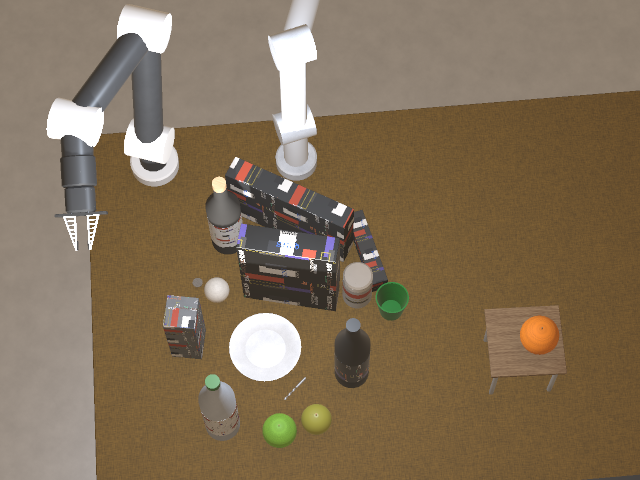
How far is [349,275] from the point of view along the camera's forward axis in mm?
3276

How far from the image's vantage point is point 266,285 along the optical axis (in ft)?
10.812

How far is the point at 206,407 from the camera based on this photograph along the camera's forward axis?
3076mm

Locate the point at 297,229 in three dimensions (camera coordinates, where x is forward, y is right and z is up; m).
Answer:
(3.375, -0.051, 0.024)

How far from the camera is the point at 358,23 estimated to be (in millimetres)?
4370

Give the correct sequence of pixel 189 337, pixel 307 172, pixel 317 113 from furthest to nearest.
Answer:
pixel 317 113
pixel 307 172
pixel 189 337

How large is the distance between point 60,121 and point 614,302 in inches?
50.97

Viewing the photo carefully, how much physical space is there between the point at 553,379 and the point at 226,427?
2.322 feet

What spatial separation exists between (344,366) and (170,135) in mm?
675

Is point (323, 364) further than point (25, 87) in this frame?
No

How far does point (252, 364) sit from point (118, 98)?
1.251 metres

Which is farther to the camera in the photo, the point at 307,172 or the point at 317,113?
the point at 317,113

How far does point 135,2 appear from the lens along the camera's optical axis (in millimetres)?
4406

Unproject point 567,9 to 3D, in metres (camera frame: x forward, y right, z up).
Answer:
(4.383, 0.725, 0.675)

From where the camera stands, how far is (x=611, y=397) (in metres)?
3.287

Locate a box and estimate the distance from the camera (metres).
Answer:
(368,250), 3.380 metres

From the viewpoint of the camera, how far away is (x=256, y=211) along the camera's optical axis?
3.396m

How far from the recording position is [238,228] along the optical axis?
10.934ft
